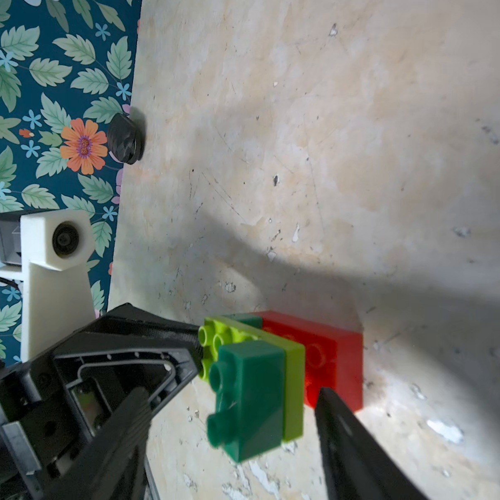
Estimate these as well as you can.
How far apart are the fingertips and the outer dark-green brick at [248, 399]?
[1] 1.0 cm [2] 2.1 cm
1

